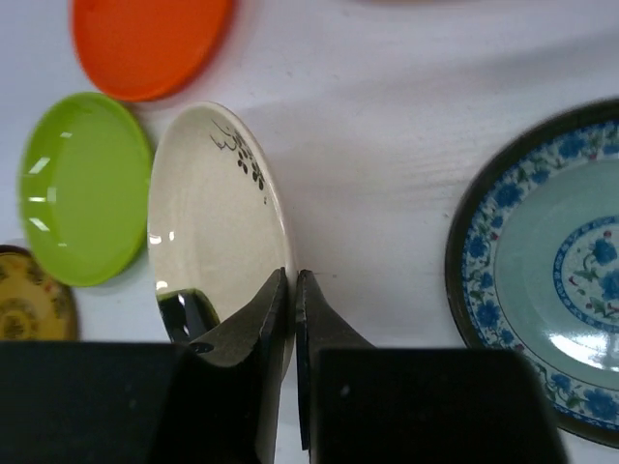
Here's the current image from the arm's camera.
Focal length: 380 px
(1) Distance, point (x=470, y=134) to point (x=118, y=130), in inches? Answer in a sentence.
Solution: Measured point to point, point (x=470, y=134) and point (x=118, y=130) are 9.9 inches apart.
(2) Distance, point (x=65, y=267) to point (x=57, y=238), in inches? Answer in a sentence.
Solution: Measured point to point, point (x=65, y=267) and point (x=57, y=238) are 1.2 inches apart.
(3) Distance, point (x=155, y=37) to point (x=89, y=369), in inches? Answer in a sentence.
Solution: Measured point to point, point (x=155, y=37) and point (x=89, y=369) are 12.0 inches apart.
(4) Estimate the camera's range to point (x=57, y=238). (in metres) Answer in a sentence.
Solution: The distance from the camera to point (x=57, y=238) is 0.319 metres.
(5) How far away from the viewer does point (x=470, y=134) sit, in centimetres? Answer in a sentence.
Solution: In this image, the depth of point (x=470, y=134) is roughly 19.7 centimetres.
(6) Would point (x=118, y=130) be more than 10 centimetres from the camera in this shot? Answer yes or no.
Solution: Yes.
